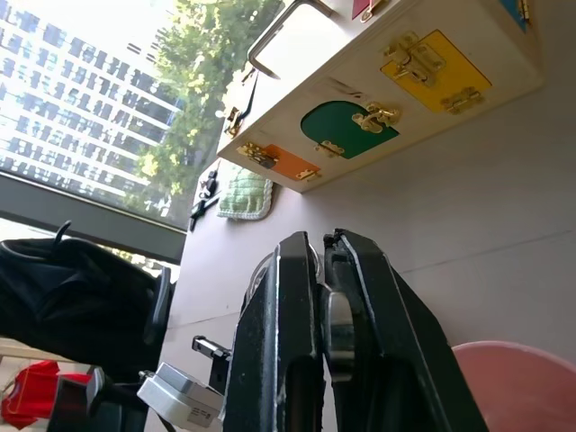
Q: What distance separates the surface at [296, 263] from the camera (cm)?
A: 7.5 centimetres
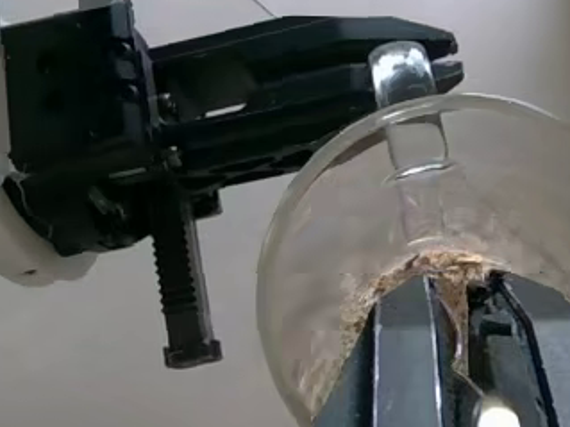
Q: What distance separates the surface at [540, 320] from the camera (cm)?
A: 7.6 centimetres
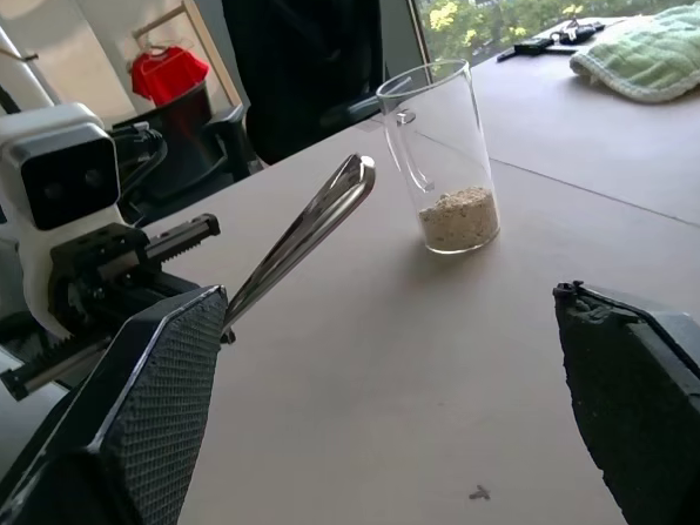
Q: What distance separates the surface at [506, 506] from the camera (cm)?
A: 19.4 centimetres
